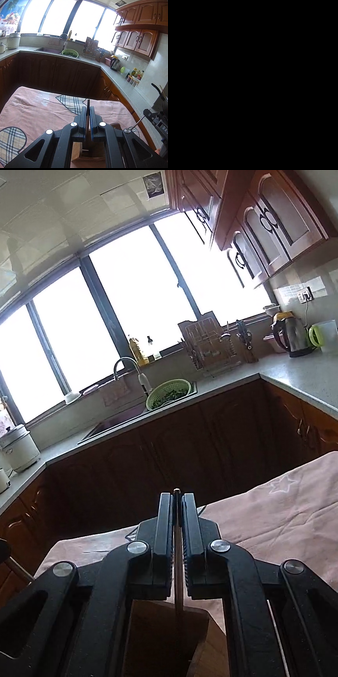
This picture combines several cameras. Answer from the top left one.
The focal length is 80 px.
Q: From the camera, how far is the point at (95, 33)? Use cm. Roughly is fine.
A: About 161 centimeters.
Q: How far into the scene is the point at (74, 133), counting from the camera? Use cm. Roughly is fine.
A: Somewhere near 7 centimeters.
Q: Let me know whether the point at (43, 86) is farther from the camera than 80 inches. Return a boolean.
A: False
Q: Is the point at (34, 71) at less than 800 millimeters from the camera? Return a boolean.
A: False
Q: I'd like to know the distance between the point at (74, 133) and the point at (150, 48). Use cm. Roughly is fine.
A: The distance is about 109 centimeters.
